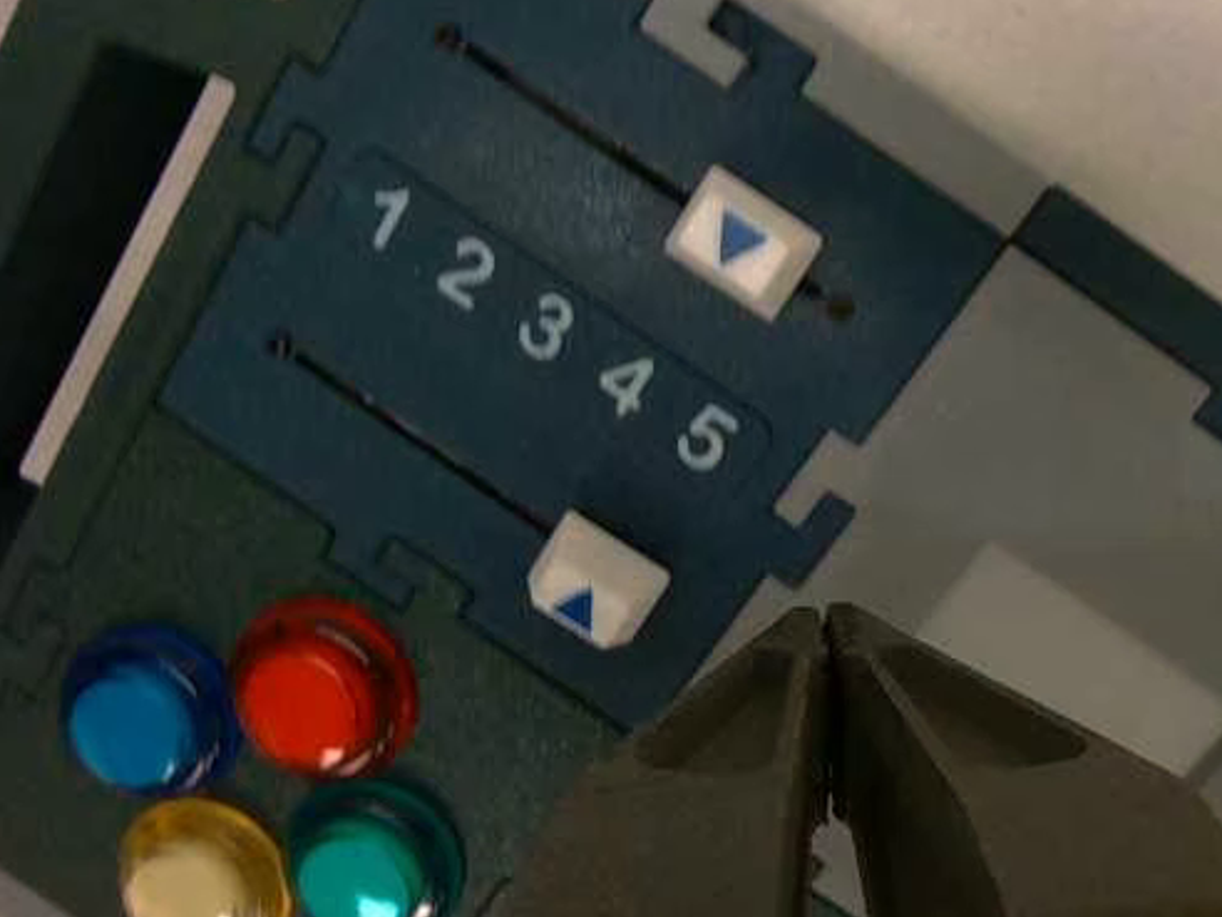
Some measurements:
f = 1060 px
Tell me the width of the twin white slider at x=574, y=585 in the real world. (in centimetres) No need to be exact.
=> 2 cm
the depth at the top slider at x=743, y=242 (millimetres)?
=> Roughly 141 mm.
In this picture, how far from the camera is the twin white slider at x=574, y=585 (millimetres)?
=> It's 153 mm away.
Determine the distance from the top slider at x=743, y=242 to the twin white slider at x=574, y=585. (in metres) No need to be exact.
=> I get 0.05 m.
